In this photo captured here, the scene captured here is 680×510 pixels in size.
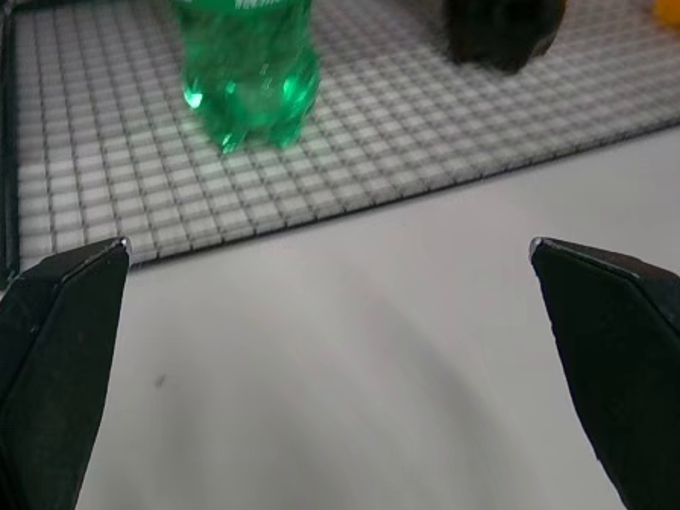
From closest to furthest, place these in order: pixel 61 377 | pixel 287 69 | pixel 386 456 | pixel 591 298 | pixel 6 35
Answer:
pixel 61 377
pixel 591 298
pixel 386 456
pixel 287 69
pixel 6 35

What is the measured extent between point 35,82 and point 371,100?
188 mm

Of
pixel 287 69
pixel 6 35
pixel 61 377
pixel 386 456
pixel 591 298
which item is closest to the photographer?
pixel 61 377

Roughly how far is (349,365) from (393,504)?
0.151ft

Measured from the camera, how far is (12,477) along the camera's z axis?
59mm

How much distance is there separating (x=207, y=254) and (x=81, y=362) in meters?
0.157

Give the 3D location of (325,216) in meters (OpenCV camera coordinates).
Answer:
(-0.006, -0.016, 0.248)

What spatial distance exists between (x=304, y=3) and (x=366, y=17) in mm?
150

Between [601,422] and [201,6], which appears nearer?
[601,422]

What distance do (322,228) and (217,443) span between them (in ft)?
0.323

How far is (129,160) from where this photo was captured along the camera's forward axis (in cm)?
27.1

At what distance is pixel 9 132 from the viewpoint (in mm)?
279

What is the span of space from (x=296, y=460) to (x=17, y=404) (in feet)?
0.410

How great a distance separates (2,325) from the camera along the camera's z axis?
0.215 feet

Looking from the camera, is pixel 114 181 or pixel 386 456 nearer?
pixel 386 456

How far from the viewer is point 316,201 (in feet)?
0.836

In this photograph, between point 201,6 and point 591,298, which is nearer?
point 591,298

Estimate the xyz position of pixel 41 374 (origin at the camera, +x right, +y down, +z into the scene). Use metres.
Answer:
(-0.033, 0.013, 0.064)

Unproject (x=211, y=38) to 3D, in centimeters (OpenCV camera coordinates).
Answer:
(-5.2, -8.7, 23.4)

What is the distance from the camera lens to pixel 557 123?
11.68 inches

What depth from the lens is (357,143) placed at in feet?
0.933

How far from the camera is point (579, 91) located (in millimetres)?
319

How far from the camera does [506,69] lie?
12.64 inches
